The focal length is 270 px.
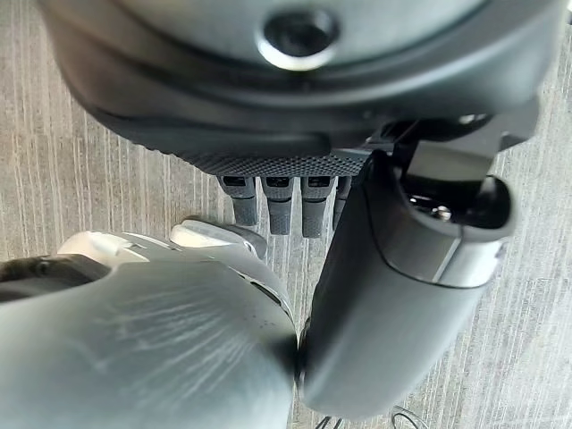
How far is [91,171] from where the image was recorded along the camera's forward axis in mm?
533

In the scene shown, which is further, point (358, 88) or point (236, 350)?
point (236, 350)

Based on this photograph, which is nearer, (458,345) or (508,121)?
(508,121)

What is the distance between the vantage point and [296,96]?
0.05m

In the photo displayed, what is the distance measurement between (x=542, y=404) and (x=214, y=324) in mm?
1103

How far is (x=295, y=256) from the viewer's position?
572 millimetres

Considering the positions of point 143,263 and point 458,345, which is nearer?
point 143,263

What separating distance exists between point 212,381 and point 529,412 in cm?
109.1

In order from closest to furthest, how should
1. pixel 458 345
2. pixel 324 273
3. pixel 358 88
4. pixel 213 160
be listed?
pixel 358 88 < pixel 324 273 < pixel 213 160 < pixel 458 345

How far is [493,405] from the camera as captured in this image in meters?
0.74

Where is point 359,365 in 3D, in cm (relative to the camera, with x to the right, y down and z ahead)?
(1.5, 3.6, 7.0)

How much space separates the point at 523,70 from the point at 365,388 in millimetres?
79

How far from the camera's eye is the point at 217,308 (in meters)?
0.09

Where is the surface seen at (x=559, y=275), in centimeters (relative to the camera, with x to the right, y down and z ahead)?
(63.9, 12.0, 67.1)

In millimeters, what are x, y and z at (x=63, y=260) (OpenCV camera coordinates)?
(-82, 11, 93)

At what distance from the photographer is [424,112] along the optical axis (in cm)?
5.0

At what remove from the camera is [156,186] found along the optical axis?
0.55m

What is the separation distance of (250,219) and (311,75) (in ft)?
0.55

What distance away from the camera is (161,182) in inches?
21.59

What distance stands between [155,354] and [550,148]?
0.81 meters

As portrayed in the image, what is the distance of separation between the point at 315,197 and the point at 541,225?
71.8cm

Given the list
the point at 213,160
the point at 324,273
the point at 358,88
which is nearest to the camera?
the point at 358,88

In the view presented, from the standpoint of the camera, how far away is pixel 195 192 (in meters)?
0.56
